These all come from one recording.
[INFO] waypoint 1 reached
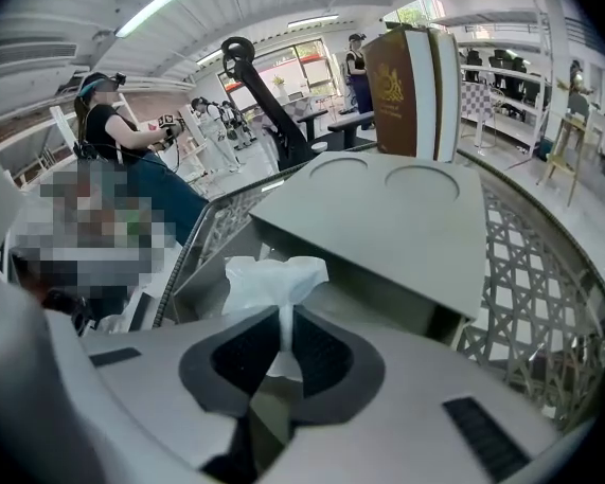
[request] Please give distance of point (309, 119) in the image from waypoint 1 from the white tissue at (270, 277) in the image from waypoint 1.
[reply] Just about 124.4 centimeters.
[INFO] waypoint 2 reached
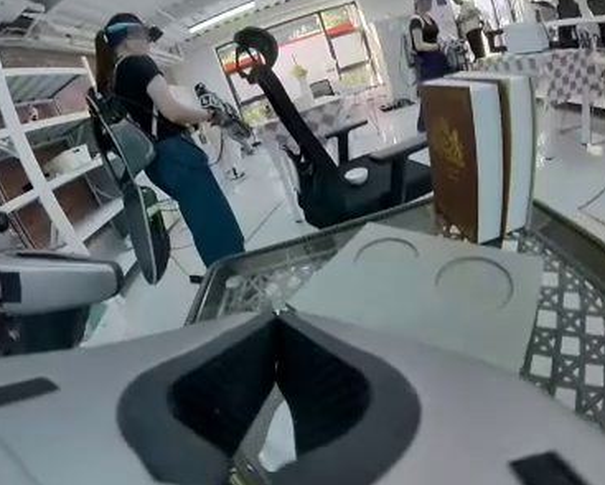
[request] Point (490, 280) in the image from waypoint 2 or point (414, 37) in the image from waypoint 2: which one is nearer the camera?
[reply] Point (490, 280) in the image from waypoint 2 is in front.
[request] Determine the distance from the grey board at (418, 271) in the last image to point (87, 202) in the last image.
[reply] It comes to 290.6 centimeters.
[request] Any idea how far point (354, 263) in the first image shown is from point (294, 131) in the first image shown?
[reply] My estimate is 70.3 centimeters.
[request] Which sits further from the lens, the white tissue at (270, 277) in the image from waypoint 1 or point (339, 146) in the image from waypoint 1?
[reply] Point (339, 146) in the image from waypoint 1 sits farther back.
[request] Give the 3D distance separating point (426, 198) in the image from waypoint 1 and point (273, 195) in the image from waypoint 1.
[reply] ~17.9 centimeters
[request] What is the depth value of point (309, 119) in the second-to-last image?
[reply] Roughly 96.0 centimeters.
